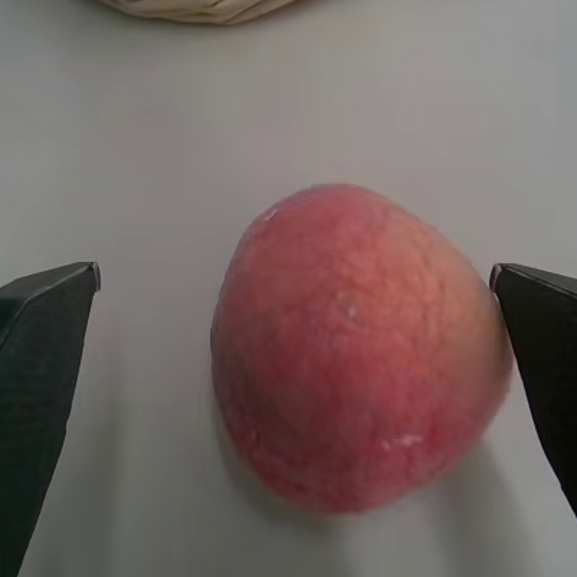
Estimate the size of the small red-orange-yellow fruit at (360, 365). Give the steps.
True size ≈ 4.9 cm
Edges: (239, 243), (455, 460)
Apparent size = sqrt((455 - 239)^2 + (460 - 243)^2) = 306 px
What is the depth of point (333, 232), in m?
0.091
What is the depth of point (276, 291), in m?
0.088
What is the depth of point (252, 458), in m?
0.091
